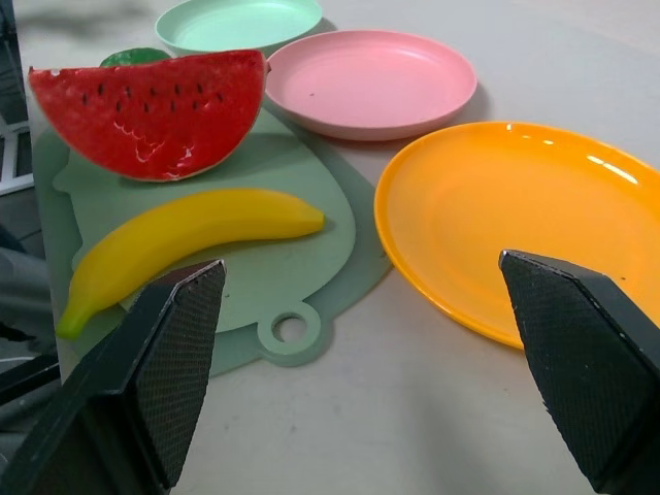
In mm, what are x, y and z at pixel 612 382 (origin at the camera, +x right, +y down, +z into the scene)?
(46, 22, 64)

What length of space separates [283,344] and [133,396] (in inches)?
5.66

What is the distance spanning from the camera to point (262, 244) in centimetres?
24.7

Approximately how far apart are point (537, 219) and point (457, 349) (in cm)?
11.1

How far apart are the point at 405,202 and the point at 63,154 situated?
27.5cm

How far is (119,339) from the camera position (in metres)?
0.064

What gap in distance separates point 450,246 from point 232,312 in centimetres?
13.0

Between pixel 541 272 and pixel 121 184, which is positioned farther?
pixel 121 184

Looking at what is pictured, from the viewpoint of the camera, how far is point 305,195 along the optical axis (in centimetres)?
27.8

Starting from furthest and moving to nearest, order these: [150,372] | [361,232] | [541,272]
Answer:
[361,232], [541,272], [150,372]

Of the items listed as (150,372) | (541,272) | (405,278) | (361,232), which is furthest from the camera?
(361,232)

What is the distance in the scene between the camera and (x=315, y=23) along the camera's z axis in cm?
46.9

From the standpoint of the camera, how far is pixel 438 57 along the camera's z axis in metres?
0.400

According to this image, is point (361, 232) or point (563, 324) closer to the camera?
point (563, 324)

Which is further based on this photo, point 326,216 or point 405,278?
point 326,216

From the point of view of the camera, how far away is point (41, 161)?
0.322m

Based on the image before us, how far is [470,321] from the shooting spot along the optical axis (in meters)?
0.191

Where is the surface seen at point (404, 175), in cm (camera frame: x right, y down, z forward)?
(5.3, -4.7, 27.2)

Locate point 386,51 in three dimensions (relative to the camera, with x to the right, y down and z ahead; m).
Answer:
(0.065, -0.206, 0.427)

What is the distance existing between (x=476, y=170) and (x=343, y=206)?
10.0 centimetres

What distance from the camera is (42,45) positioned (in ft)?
1.617

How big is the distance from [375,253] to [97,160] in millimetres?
193

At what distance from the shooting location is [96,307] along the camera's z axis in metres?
0.200
